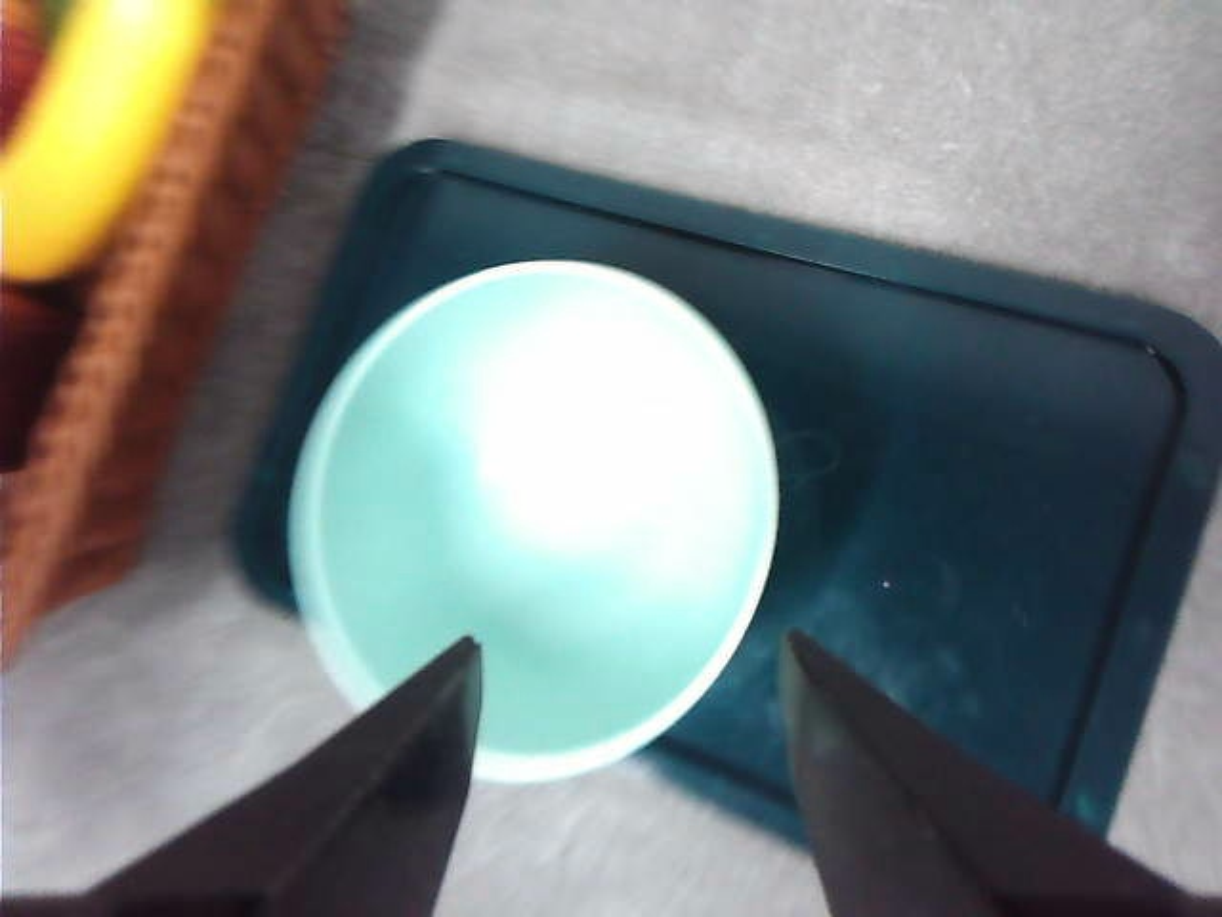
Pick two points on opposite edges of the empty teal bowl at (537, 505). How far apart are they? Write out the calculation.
Actual size ≈ 12.1 cm
Opposite edges: (327, 394), (744, 631)
Size in pixels = √((744 − 327)² + (631 − 394)²) = 480 px
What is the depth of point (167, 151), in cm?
25.1
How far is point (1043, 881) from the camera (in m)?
0.067
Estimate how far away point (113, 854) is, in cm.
29.0
